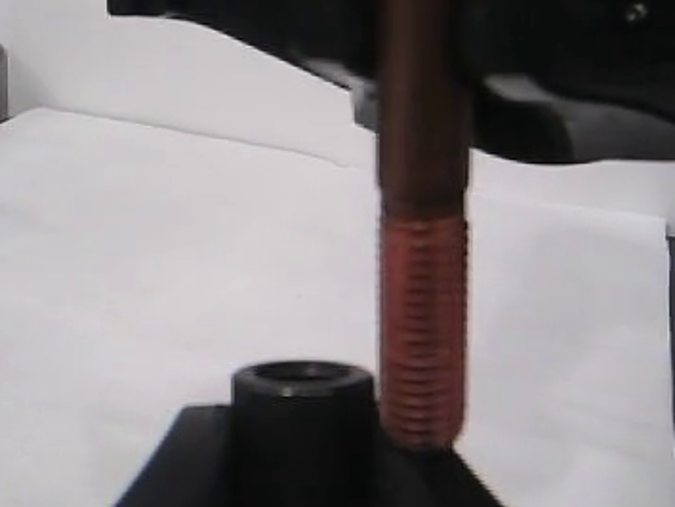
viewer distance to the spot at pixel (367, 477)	106 millimetres.
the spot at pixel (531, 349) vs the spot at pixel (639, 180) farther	The spot at pixel (639, 180).
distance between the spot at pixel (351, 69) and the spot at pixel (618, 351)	496 millimetres.
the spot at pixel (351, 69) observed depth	89 millimetres.
